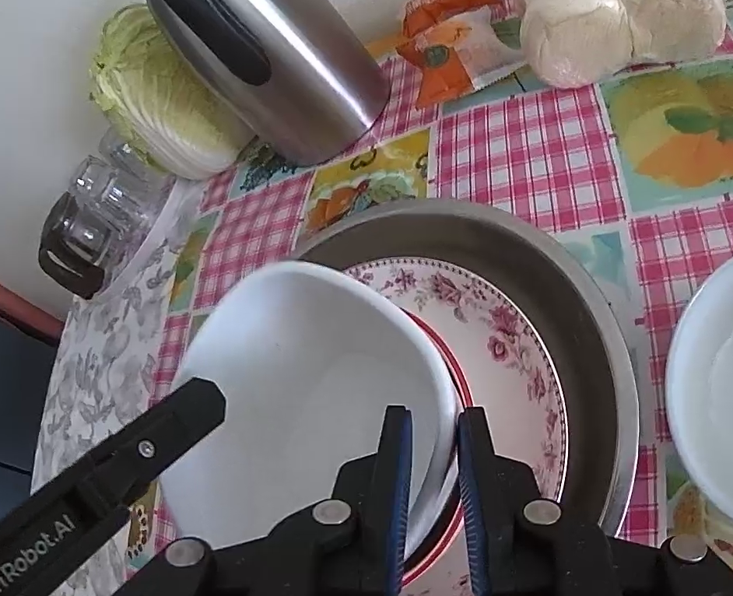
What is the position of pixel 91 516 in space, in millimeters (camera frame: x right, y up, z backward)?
(-66, -50, -91)

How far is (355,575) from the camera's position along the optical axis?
0.066 meters

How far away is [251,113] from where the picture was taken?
0.385 meters

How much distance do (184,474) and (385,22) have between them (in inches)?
19.50

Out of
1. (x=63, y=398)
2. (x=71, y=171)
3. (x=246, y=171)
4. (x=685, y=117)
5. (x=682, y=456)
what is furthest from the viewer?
(x=71, y=171)

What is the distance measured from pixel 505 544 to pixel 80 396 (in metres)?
0.601

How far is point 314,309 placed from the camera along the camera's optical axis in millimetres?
152

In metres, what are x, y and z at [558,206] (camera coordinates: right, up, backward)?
(0.113, 0.054, -0.263)

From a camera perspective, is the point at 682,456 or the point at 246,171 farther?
the point at 246,171

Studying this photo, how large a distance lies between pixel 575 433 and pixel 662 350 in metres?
0.080

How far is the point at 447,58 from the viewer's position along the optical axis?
32.1cm

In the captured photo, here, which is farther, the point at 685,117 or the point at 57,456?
the point at 57,456

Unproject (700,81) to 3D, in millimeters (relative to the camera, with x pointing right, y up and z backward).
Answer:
(215, 145, -234)

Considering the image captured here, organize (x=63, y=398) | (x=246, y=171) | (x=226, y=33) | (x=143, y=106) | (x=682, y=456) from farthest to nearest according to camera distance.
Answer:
(x=63, y=398)
(x=246, y=171)
(x=143, y=106)
(x=226, y=33)
(x=682, y=456)

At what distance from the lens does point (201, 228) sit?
1.620 feet

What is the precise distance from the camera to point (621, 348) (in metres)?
0.158

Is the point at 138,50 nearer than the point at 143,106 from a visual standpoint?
Yes

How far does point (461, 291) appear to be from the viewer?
0.216 m

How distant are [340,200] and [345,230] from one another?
121 millimetres

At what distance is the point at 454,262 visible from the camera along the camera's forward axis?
226 mm

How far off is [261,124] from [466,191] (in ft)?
0.658

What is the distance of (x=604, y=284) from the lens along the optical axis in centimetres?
22.9

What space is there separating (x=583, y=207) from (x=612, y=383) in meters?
0.135
